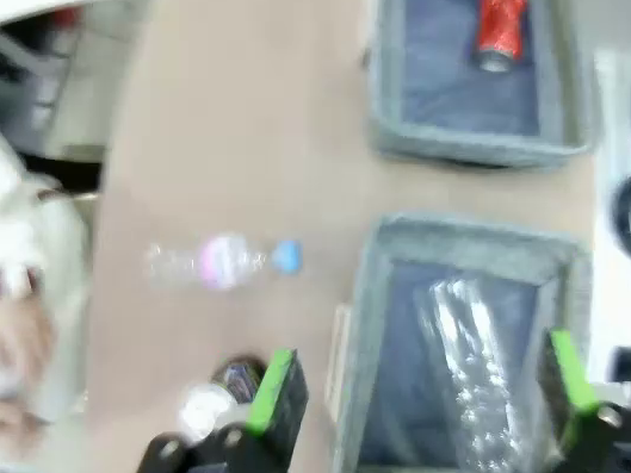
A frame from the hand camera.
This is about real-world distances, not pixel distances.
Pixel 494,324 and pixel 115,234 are 44.1 cm apart.
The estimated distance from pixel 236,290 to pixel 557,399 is 38.7 cm.
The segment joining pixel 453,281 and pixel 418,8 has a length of 33.2 cm.
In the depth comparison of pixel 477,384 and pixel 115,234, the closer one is pixel 477,384.
